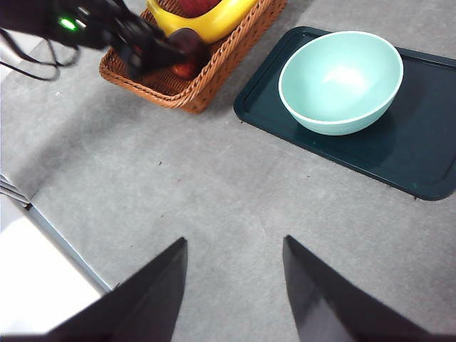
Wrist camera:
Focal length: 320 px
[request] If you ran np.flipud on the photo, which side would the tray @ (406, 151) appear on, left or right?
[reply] right
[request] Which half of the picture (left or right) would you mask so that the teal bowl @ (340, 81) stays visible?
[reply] left
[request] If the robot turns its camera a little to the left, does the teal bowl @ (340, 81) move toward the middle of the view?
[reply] no
